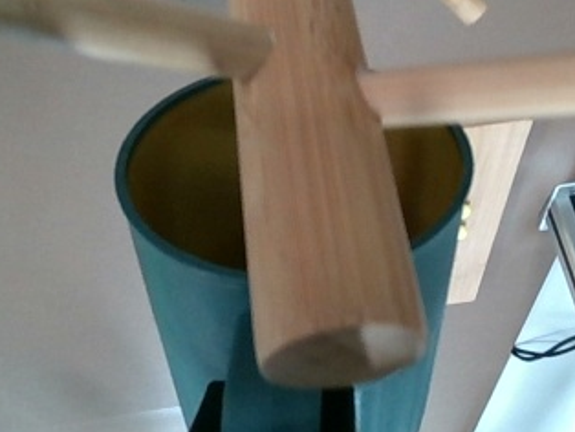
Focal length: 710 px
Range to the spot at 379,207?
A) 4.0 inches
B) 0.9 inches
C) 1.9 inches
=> A) 4.0 inches
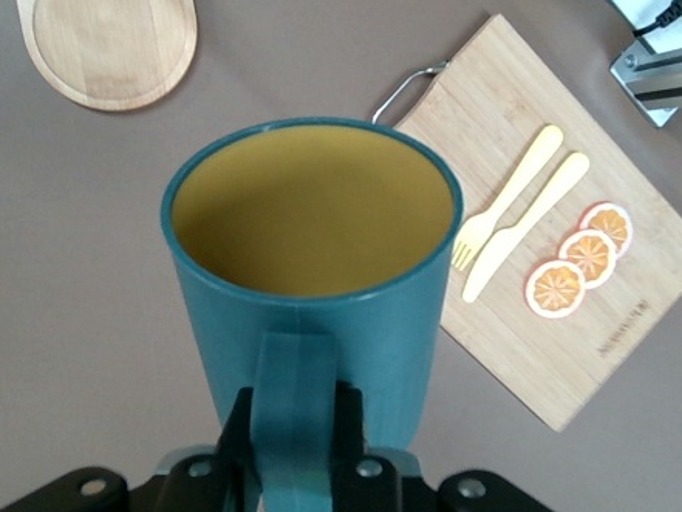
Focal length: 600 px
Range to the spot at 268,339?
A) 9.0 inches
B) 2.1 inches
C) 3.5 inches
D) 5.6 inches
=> D) 5.6 inches
